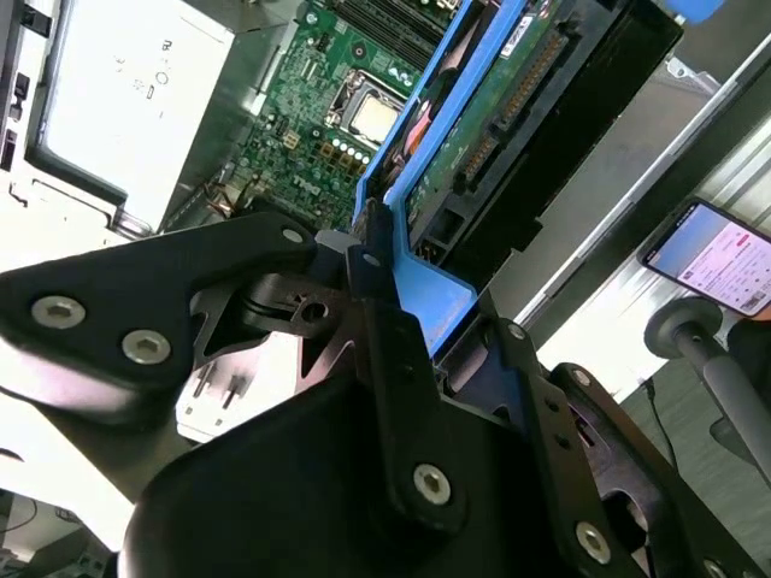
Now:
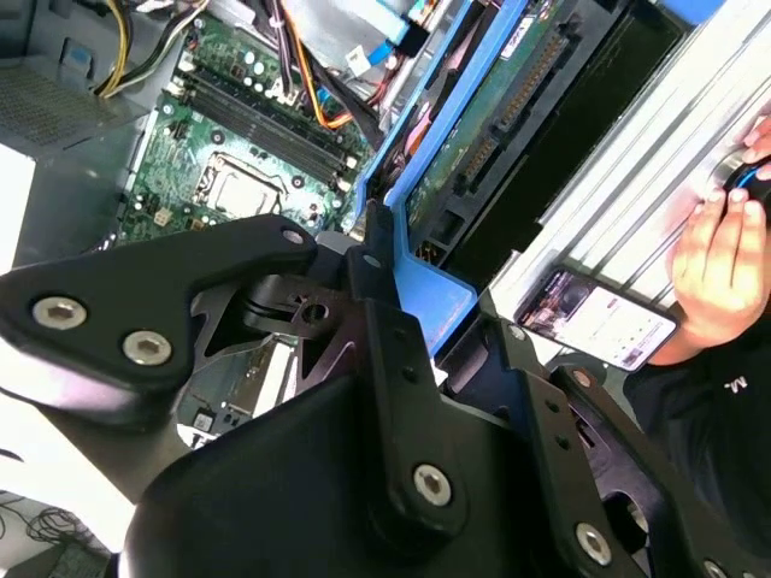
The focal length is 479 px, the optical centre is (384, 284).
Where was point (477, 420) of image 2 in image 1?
on the gripper
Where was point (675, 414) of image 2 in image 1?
out of view
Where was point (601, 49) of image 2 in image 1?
moved
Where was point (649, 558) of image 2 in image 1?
on the gripper
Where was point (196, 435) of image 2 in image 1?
hidden
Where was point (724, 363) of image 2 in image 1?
out of view
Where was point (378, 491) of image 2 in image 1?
on the gripper
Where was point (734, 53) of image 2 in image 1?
out of view
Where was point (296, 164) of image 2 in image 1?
hidden
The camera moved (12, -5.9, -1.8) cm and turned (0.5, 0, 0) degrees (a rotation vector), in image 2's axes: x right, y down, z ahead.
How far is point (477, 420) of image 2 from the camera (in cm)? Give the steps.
In image 1: it moves with the camera, so can't triangulate
Depth by eye: about 9.3 cm
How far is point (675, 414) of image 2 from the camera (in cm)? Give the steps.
In image 1: out of view, so can't triangulate
Depth by eye: about 59.3 cm
